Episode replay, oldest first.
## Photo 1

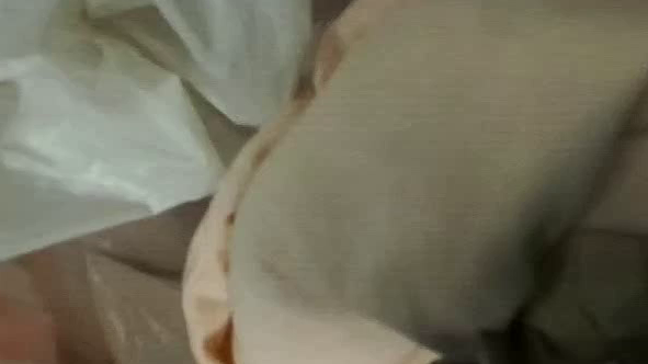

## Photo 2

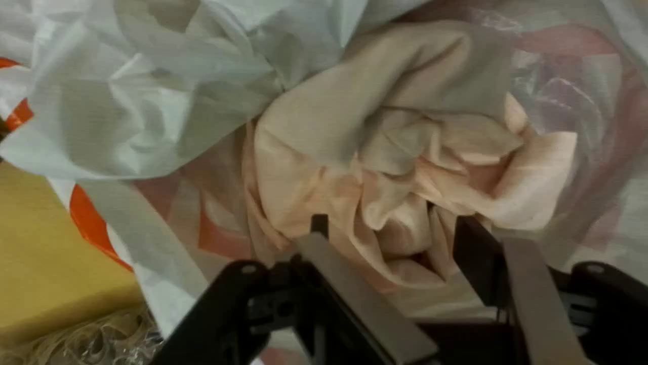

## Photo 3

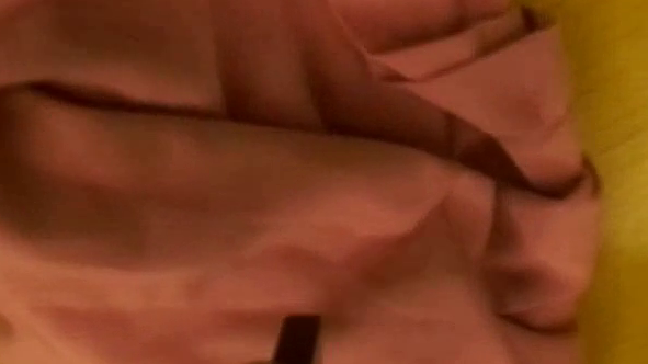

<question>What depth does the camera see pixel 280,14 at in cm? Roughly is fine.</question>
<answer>20</answer>
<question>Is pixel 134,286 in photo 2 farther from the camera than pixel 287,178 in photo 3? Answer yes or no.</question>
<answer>Yes</answer>
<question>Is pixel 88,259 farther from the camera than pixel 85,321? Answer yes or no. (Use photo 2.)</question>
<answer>No</answer>
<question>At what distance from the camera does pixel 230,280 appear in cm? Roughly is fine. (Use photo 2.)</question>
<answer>10</answer>
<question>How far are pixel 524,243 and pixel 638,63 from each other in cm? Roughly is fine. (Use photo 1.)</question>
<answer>3</answer>
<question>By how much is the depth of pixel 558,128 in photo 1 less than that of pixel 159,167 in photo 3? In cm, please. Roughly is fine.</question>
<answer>8</answer>
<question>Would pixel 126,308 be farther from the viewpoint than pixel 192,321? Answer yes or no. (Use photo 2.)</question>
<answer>Yes</answer>
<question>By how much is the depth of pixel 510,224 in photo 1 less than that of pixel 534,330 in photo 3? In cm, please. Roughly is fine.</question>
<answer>10</answer>
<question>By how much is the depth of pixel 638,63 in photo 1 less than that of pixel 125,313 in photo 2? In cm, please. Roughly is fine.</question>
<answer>23</answer>
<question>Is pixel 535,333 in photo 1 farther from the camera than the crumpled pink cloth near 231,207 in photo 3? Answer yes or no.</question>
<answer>No</answer>
